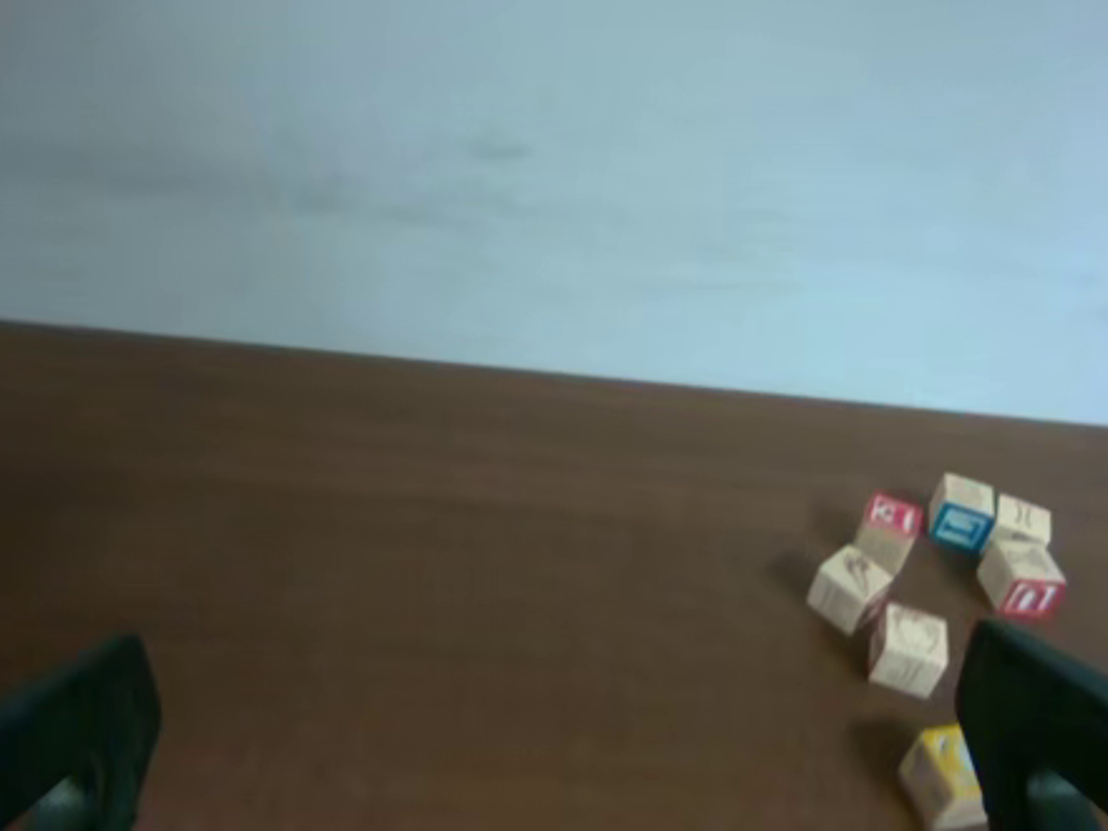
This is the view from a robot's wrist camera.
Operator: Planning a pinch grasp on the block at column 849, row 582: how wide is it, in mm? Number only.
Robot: 38
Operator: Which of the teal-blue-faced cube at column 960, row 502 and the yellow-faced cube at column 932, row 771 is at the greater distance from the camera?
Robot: teal-blue-faced cube
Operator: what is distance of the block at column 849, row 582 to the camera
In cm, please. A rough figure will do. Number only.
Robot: 44
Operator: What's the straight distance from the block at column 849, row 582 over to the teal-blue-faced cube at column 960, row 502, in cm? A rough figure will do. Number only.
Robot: 11
